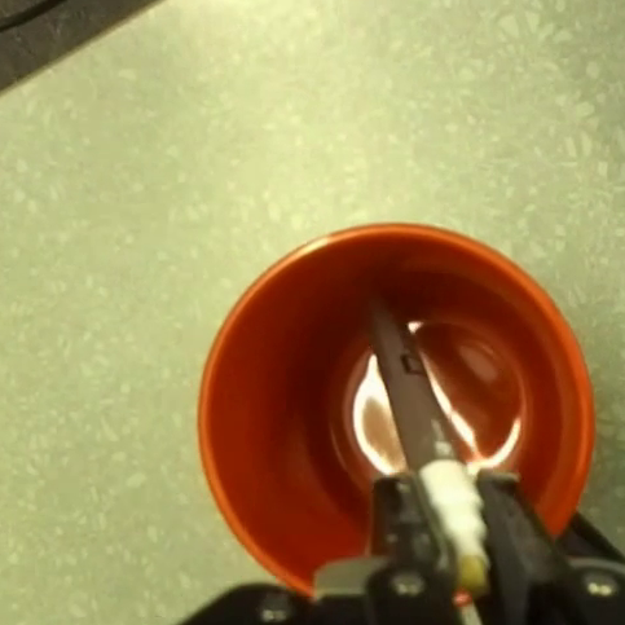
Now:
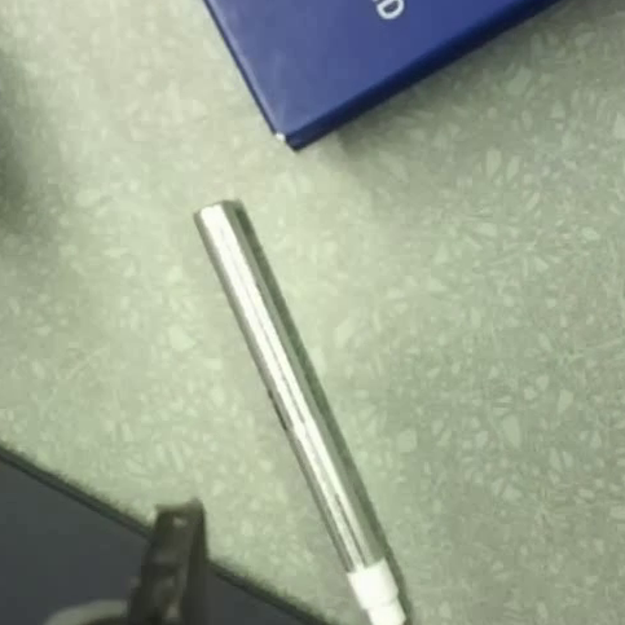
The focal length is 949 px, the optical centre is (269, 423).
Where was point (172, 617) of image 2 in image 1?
on the gripper
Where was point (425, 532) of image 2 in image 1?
out of view
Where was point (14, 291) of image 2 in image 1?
out of view
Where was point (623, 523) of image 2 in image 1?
out of view
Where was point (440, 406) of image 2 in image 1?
out of view
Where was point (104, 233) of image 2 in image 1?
out of view
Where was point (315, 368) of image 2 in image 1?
out of view
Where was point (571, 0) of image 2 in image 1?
out of view
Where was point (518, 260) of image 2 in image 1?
out of view
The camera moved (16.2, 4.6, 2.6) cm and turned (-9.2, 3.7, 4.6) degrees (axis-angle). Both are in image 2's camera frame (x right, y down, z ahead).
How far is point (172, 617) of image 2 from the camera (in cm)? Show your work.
Same point in image 1: it moves with the camera, so can't triangulate
Depth ≈ 12.4 cm
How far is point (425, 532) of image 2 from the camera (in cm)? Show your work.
Same point in image 1: out of view, so can't triangulate
Depth ≈ 24.5 cm
